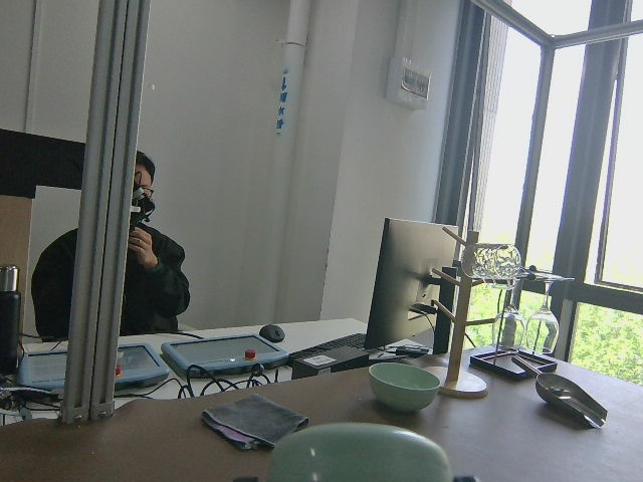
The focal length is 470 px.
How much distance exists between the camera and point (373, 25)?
2598 millimetres

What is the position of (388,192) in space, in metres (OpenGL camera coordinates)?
(0.409, 0.317, -2.880)

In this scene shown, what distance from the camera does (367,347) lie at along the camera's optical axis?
1.100 meters

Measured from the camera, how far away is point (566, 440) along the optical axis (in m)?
0.798

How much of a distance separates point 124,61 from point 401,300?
2.723 feet

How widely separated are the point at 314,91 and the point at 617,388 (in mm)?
2148

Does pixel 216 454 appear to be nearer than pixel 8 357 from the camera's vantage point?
Yes

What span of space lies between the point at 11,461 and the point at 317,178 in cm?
224.6

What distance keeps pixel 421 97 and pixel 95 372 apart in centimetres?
265.8

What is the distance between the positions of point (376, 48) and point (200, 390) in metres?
2.213

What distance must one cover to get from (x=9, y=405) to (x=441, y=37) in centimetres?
300.5

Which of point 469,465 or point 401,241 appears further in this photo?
point 401,241

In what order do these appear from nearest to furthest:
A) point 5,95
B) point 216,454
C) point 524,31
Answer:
1. point 216,454
2. point 524,31
3. point 5,95

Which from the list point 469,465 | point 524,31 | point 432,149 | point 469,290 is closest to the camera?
point 469,465

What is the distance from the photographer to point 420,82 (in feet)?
9.406

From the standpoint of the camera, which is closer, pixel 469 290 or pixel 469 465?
pixel 469 465

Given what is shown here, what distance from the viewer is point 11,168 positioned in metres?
1.102

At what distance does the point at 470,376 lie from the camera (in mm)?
1060

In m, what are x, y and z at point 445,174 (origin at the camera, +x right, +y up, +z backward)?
(0.848, 0.477, -3.208)

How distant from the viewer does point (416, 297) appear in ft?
4.158

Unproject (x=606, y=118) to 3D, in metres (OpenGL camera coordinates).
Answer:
(1.553, 0.682, -2.544)

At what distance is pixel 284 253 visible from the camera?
2.863 m

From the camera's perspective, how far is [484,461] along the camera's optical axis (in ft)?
2.284
